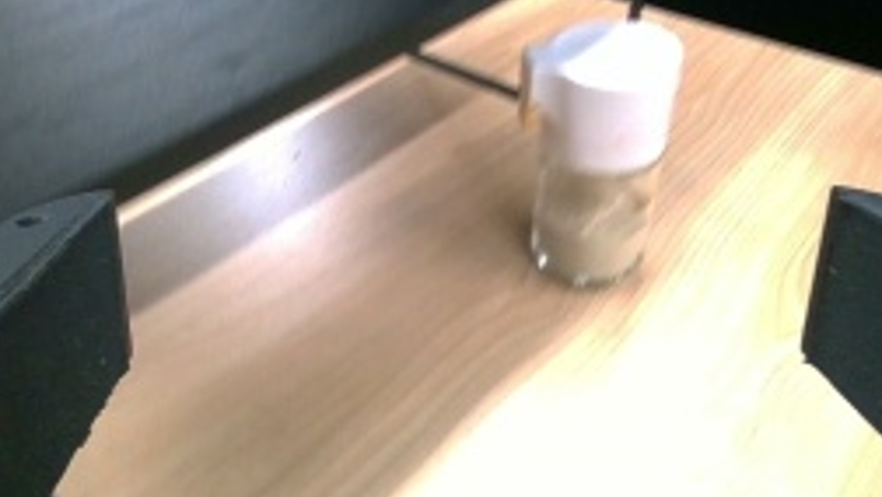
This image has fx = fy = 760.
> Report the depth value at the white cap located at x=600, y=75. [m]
0.382 m
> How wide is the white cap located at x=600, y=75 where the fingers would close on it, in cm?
7.7 cm
